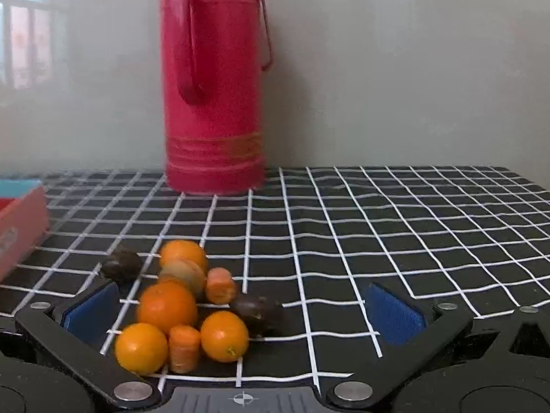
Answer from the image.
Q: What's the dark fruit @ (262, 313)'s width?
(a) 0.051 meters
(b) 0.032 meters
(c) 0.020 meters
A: (b) 0.032 meters
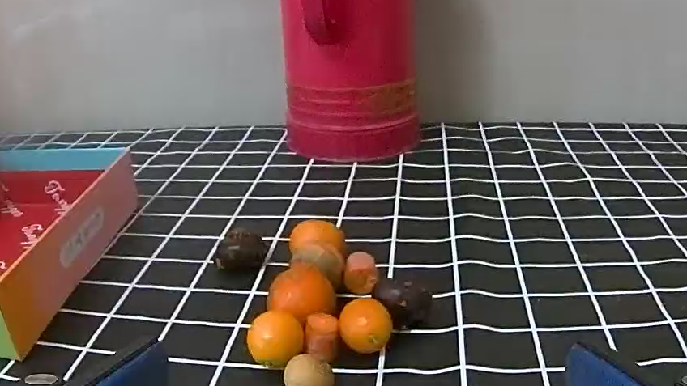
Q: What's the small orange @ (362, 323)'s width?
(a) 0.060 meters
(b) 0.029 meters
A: (b) 0.029 meters
